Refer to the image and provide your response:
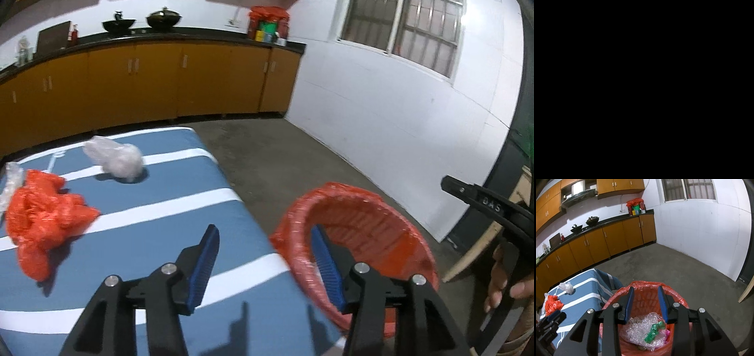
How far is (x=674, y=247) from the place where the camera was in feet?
5.409

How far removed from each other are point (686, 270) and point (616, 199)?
7.328ft

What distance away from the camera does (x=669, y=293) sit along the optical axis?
283mm

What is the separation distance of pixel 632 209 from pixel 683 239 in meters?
1.448

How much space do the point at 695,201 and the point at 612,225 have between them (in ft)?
4.871

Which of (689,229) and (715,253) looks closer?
(715,253)

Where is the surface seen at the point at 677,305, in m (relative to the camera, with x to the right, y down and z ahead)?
(0.031, 0.036, 0.074)

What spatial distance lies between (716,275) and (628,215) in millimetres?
2316

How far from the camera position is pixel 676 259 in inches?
54.51

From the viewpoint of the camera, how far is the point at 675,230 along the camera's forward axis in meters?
1.436

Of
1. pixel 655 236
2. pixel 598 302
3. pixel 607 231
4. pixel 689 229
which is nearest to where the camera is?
pixel 598 302

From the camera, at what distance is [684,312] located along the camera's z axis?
0.208 ft

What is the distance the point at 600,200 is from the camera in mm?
1416

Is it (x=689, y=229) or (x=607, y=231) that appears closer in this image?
(x=689, y=229)

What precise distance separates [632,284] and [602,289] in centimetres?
19.8

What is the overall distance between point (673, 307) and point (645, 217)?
196.3 centimetres

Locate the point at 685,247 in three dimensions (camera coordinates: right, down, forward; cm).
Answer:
(71.4, -36.5, 139.2)

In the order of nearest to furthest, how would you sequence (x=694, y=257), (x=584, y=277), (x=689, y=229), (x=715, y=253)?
(x=584, y=277) < (x=715, y=253) < (x=689, y=229) < (x=694, y=257)

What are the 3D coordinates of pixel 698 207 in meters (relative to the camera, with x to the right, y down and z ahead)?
(0.744, -0.845, 0.819)

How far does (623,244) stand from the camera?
1.741m

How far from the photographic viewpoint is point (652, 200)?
1512 mm

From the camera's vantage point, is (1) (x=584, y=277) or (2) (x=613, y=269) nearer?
(1) (x=584, y=277)

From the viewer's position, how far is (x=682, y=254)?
148.3 centimetres
